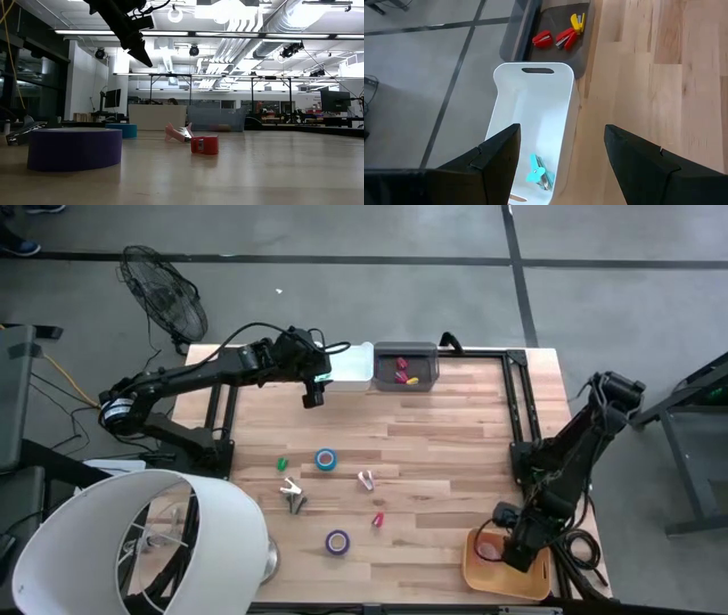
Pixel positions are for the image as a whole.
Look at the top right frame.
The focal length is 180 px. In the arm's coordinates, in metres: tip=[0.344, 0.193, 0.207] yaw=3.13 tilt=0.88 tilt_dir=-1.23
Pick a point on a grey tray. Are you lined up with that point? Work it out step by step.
Grey tray: pixel (557, 34)
Going straight down, the gripper lands at: (606, 171)
Gap right in the image: about -0.055 m
Gap up in the image: about 0.266 m
Image right, in the arm's axes = (cos(yaw), sin(yaw)) = (cos(3.13), sin(3.13)) = (-1.000, 0.012)
Image up, in the arm's axes = (-sin(yaw), cos(yaw)) = (-0.012, -1.000)
Move = gap right * image right + gap up * image up = -0.055 * (-1.000, 0.012) + 0.266 * (-0.012, -1.000) = (0.052, -0.267) m
Goal = tip + move = (0.344, 0.193) + (0.052, -0.267) = (0.396, -0.074) m
Distance to move = sqrt(0.052^2 + (-0.267)^2) = 0.272 m
Lined up (within 0.02 m)? 0.272 >= 0.02, so no
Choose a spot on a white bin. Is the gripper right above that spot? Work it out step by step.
White bin: pixel (534, 142)
Going straight down, the gripper lands at: (606, 171)
Gap right in the image: about -0.112 m
Gap up in the image: about 0.052 m
Image right, in the arm's axes = (cos(yaw), sin(yaw)) = (cos(3.13), sin(3.13)) = (-1.000, 0.012)
Image up, in the arm's axes = (-sin(yaw), cos(yaw)) = (-0.012, -1.000)
Move = gap right * image right + gap up * image up = -0.112 * (-1.000, 0.012) + 0.052 * (-0.012, -1.000) = (0.111, -0.053) m
Goal = tip + move = (0.344, 0.193) + (0.111, -0.053) = (0.455, 0.140) m
Distance to move = sqrt(0.111^2 + (-0.053)^2) = 0.123 m
Lined up (within 0.02 m)? 0.123 >= 0.02, so no
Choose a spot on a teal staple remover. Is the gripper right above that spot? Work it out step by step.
Teal staple remover: pixel (539, 174)
Going straight down, the gripper lands at: (606, 171)
Gap right in the image: about -0.088 m
Gap up in the image: about -0.004 m
Image right, in the arm's axes = (cos(yaw), sin(yaw)) = (cos(3.13), sin(3.13)) = (-1.000, 0.012)
Image up, in the arm's axes = (-sin(yaw), cos(yaw)) = (-0.012, -1.000)
Move = gap right * image right + gap up * image up = -0.088 * (-1.000, 0.012) + (-0.004) * (-0.012, -1.000) = (0.088, 0.003) m
Goal = tip + move = (0.344, 0.193) + (0.088, 0.003) = (0.432, 0.196) m
Distance to move = sqrt(0.088^2 + 0.003^2) = 0.088 m
Lined up (within 0.02 m)? 0.088 >= 0.02, so no
